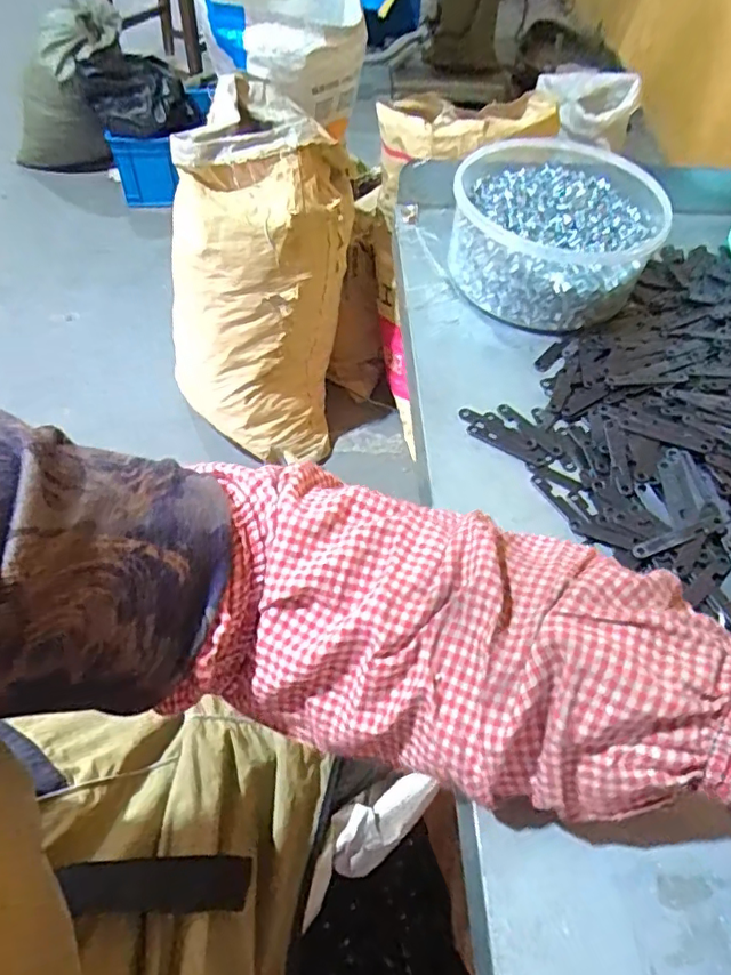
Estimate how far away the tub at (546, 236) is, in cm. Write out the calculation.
Edges: (451, 229), (671, 229)
Actual size ≈ 16.5 cm
Apparent size = 671 − 451 = 220 px
Focal length ≈ 650 px
Distance = focal length × actual size / apparent size = 650 × 16.5 / 220 = 48.8 cm
